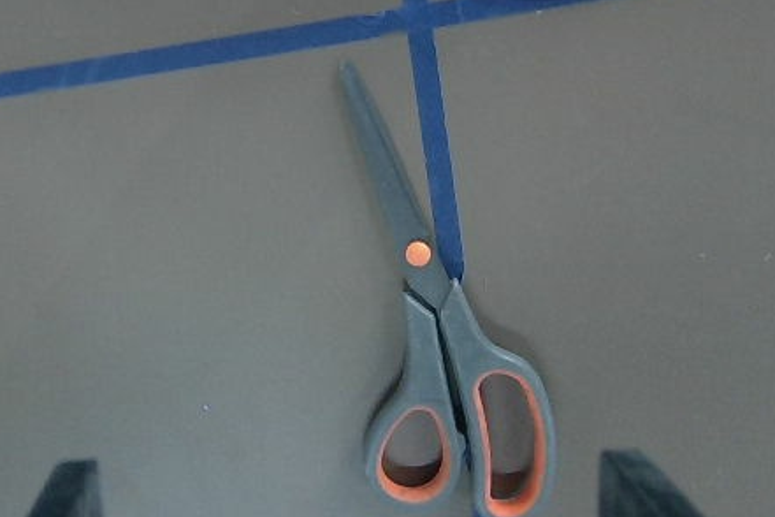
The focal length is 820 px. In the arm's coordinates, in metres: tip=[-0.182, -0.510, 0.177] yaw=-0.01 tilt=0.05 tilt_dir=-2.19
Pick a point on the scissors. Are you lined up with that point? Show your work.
Scissors: pixel (463, 389)
Going straight down, the gripper lands at: (330, 262)
Gap right in the picture ~ 0.052 m
Gap up in the picture ~ -0.050 m
Picture right, in the arm's axes = (cos(yaw), sin(yaw)) = (cos(-0.01), sin(-0.01)) = (1.000, -0.010)
Picture up, in the arm's axes = (-sin(yaw), cos(yaw)) = (0.010, 1.000)
Move = gap right * picture right + gap up * picture up = 0.052 * (1.000, -0.010) + (-0.050) * (0.010, 1.000) = (0.051, -0.051) m
New position = tip + move = (-0.182, -0.510) + (0.051, -0.051) = (-0.131, -0.561) m
Distance to move = sqrt(0.051**2 + (-0.051)**2) = 0.072 m
Lined up (within 0.02 m)? 0.072 >= 0.02, so no
